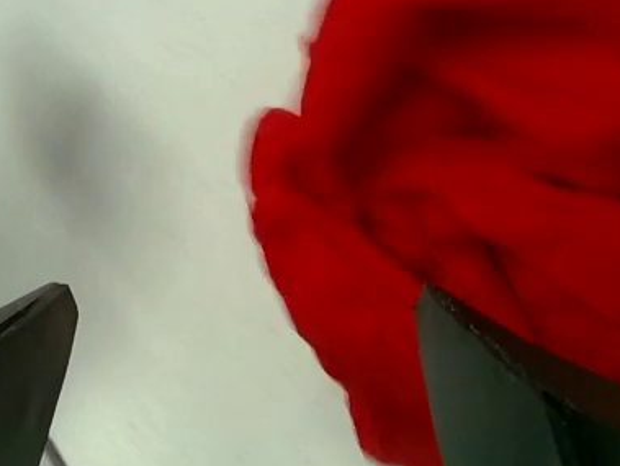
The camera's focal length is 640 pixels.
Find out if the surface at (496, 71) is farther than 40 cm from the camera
no
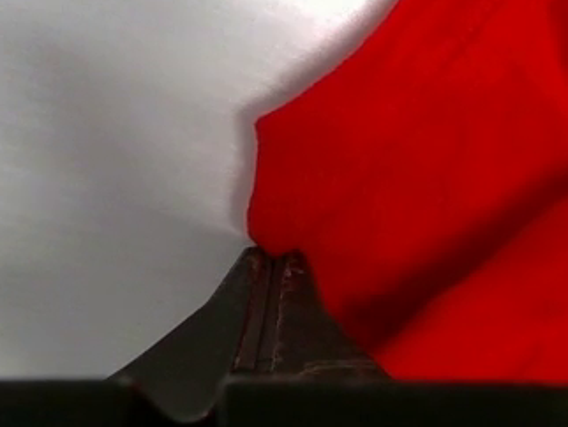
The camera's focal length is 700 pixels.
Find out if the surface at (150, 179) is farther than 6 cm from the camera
yes
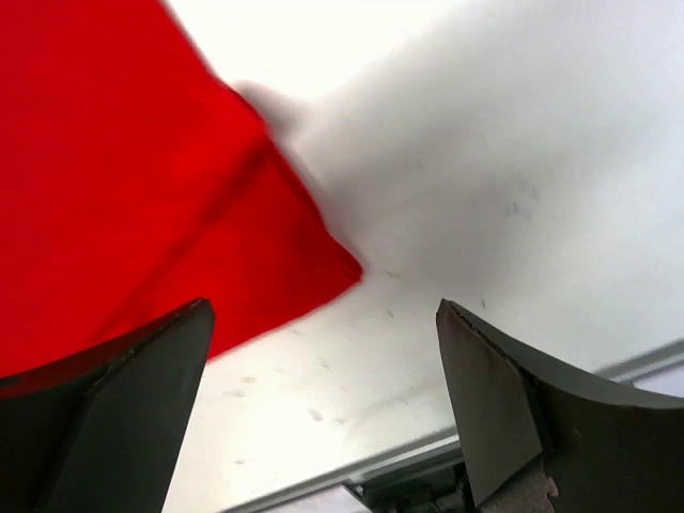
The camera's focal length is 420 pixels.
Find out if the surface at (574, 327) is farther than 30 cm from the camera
no
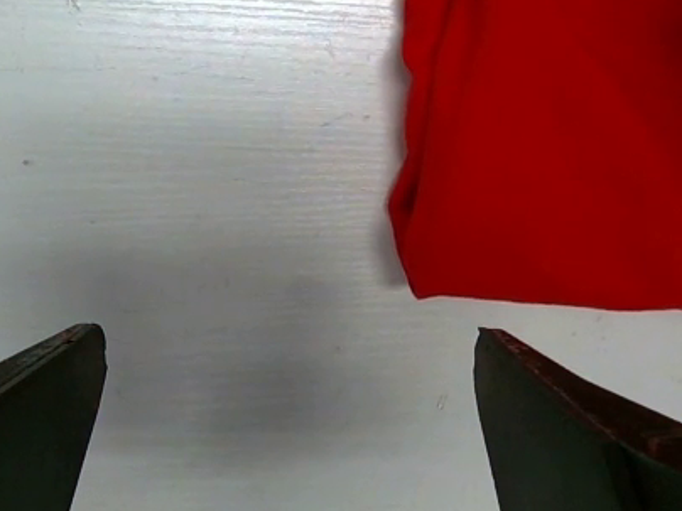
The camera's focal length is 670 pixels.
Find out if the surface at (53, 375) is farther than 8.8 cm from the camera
yes
